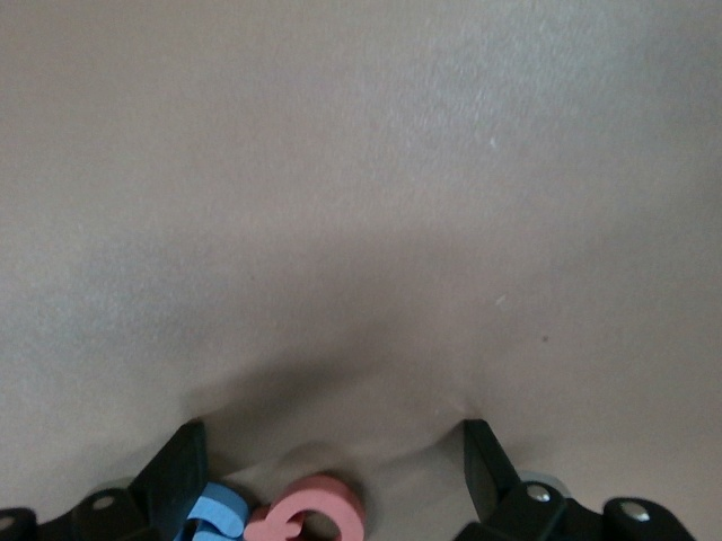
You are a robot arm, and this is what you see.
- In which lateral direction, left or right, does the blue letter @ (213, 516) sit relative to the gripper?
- Left for the blue letter @ (213, 516).
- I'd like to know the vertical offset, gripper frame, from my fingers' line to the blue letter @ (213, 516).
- Should be 17 mm down.
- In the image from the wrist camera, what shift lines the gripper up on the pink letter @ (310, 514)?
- 7 mm left and 21 mm down.
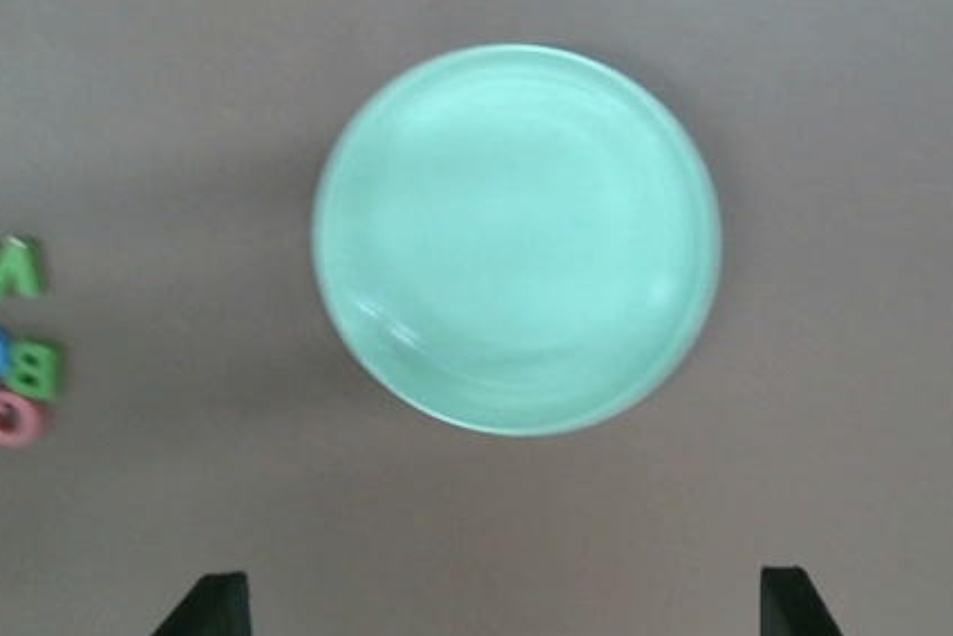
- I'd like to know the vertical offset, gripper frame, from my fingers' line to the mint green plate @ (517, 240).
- Should be 41 mm up.
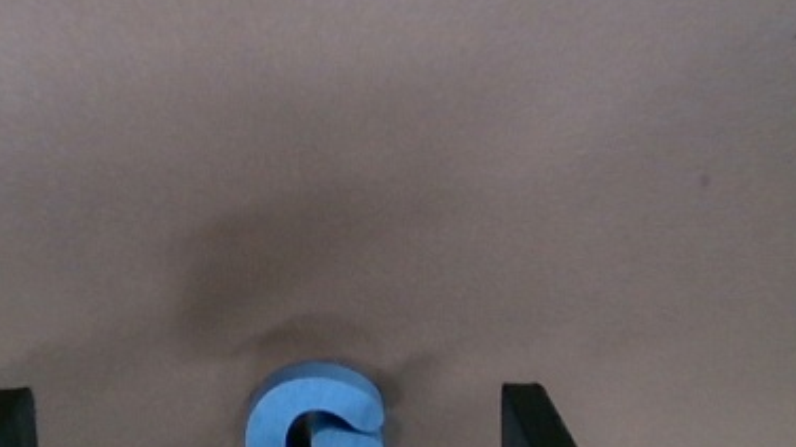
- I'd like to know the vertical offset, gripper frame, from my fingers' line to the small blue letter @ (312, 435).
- Should be 17 mm down.
